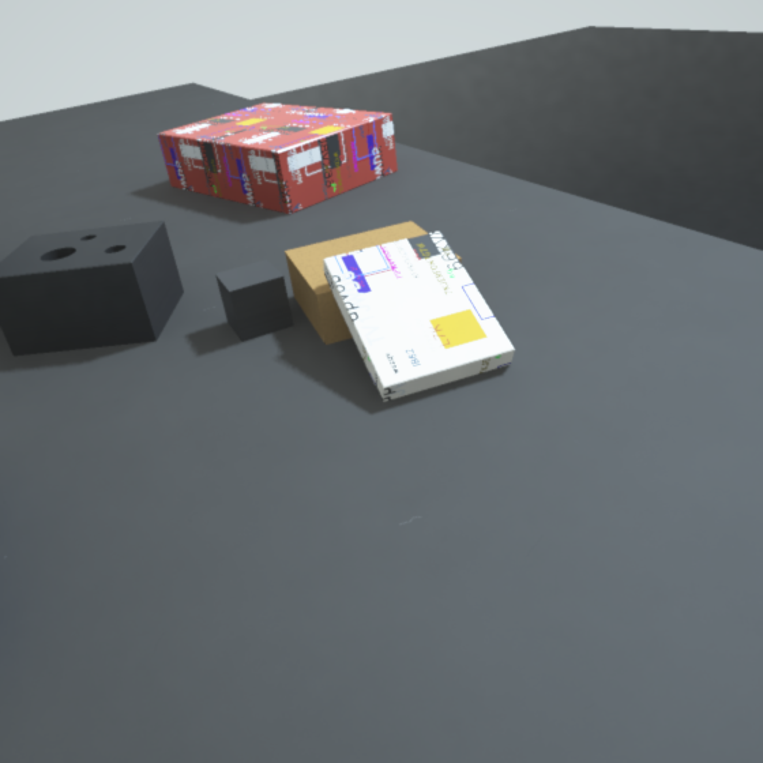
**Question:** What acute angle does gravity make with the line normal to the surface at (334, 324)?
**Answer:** Approx. 90°.

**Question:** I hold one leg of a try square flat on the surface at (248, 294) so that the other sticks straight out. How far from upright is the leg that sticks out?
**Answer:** Approx. 89°.

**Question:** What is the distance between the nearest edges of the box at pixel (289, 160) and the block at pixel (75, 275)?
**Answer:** Approx. 0.13 metres.

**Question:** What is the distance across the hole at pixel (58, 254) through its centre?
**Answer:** Approx. 0.02 metres.

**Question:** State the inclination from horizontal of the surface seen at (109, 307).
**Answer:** Approx. 90°.

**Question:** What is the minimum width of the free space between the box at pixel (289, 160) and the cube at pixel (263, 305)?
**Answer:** Approx. 0.15 metres.

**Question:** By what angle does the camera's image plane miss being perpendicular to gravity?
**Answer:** Approx. 59°.

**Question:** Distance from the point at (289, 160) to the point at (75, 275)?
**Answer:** Approx. 0.20 metres.

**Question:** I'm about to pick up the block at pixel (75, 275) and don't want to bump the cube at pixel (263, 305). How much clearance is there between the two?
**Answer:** Approx. 0.03 metres.

